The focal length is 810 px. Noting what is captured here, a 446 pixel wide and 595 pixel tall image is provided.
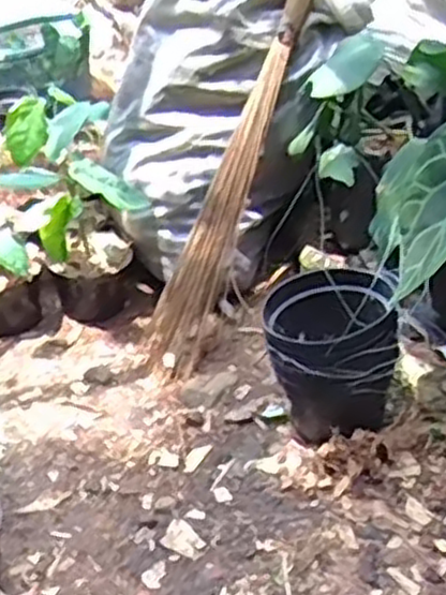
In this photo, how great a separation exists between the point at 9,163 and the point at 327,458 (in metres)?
0.900

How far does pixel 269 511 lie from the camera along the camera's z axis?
104.1 centimetres

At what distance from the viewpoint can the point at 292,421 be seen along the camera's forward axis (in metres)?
1.158

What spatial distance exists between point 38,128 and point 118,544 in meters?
0.873

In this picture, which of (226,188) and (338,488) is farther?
(226,188)

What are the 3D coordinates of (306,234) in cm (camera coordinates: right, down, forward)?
(15.9, -11.9, 156.1)

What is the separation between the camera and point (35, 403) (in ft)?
4.106

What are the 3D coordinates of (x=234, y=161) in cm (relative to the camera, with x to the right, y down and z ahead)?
(1.9, -22.0, 134.3)

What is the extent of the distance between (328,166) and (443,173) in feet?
1.075

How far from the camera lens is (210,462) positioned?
1128 millimetres

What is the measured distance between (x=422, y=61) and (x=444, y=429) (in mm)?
570

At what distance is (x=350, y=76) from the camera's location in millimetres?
1256

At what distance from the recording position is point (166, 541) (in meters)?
1.012

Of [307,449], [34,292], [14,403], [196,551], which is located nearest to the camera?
[196,551]

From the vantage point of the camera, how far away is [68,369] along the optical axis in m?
1.330

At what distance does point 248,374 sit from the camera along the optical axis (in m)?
1.283

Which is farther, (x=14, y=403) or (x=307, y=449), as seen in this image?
(x=14, y=403)

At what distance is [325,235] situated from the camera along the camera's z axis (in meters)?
1.517

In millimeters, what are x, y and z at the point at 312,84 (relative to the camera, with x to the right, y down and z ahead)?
(140, -330, 1291)

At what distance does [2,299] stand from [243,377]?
43.7cm

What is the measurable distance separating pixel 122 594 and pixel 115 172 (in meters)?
0.744

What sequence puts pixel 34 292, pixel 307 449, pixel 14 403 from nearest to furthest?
pixel 307 449 → pixel 14 403 → pixel 34 292

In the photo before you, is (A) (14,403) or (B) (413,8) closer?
(A) (14,403)
